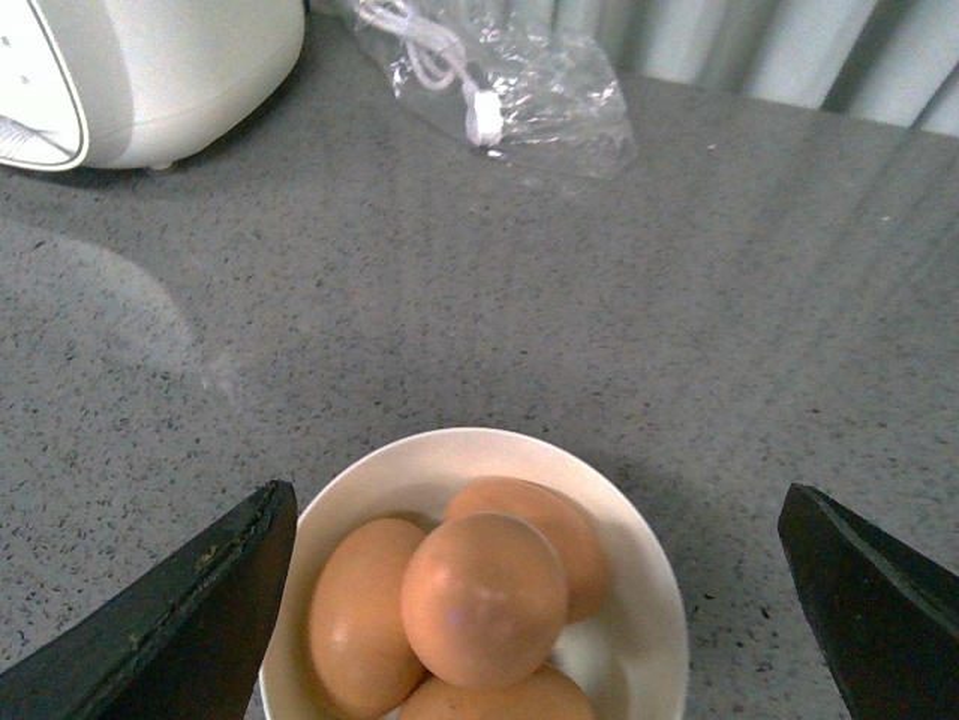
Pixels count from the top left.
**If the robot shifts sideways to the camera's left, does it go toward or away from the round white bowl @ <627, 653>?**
away from

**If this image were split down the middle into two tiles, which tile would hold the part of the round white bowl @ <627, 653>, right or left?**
right

